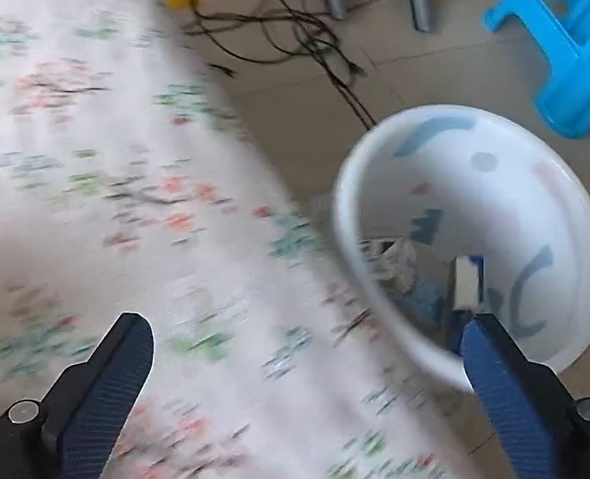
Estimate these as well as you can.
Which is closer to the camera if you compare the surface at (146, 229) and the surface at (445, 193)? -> Looks like the surface at (146, 229).
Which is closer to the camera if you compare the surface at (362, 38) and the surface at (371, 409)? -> Looks like the surface at (371, 409).
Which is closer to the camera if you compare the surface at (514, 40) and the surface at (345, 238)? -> Looks like the surface at (345, 238).
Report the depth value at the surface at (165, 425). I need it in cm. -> I'd estimate 17 cm.
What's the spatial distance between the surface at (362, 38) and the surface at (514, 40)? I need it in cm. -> Roughly 42 cm in a straight line.
